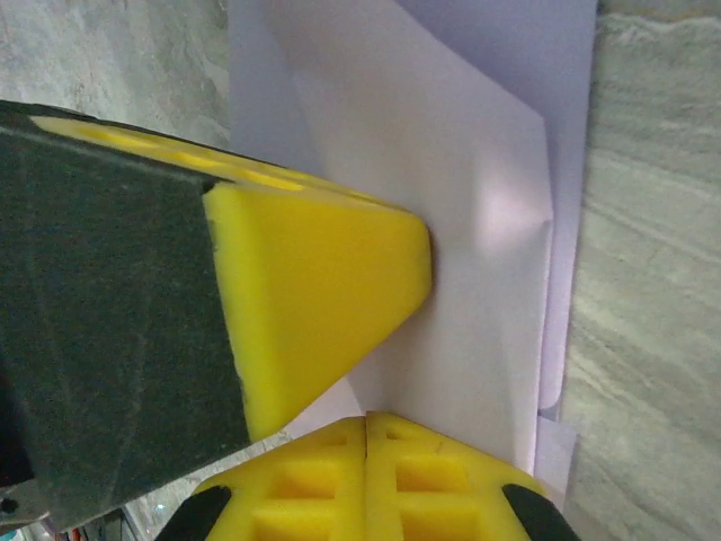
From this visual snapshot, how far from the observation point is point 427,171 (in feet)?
0.263

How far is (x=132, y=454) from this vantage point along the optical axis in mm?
59

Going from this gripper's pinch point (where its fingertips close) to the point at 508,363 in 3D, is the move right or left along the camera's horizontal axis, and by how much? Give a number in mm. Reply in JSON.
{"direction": "right", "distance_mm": 23}

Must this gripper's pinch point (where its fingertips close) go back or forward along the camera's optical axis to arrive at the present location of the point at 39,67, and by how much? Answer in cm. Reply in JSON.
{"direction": "forward", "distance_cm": 19.2}

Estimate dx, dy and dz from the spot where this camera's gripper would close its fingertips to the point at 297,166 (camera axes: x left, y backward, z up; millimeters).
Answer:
(17, -13, 61)

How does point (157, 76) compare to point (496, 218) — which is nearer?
point (496, 218)

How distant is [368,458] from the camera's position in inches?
2.83

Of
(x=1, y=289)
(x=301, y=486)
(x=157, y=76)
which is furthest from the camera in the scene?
(x=157, y=76)

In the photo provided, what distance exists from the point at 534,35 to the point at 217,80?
9.6 cm

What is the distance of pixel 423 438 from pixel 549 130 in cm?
5.5

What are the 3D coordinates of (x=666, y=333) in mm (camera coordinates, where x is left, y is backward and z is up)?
(-40, -57, -8)

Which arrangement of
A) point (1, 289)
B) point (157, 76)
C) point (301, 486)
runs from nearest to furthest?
point (1, 289)
point (301, 486)
point (157, 76)

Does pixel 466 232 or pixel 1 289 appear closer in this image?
pixel 1 289

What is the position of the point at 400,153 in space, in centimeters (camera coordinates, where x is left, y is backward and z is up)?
(-0.7, -8.4, 2.2)

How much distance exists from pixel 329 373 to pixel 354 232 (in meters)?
0.021

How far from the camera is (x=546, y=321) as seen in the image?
0.068 meters

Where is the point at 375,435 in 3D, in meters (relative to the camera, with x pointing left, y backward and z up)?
(-0.002, -0.080, -0.030)

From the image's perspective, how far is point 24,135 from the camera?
0.049 meters

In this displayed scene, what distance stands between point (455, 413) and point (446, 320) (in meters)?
0.018

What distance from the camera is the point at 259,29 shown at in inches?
4.38

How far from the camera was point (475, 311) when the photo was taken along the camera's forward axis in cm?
7.6

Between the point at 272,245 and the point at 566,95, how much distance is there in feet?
0.152

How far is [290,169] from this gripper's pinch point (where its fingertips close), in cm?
6.2

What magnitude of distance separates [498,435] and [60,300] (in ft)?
0.227

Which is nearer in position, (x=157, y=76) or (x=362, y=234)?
(x=362, y=234)

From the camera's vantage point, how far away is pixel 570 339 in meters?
0.065

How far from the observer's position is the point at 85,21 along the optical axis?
0.209 metres
